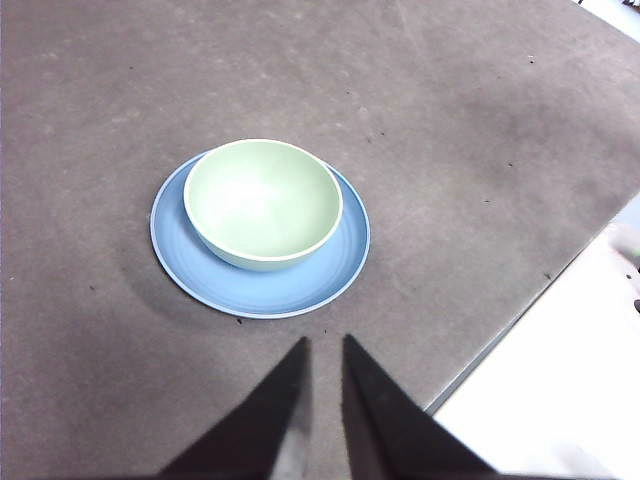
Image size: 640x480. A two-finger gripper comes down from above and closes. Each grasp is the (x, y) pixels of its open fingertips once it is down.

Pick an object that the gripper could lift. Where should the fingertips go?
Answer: [[272, 207], [347, 260]]

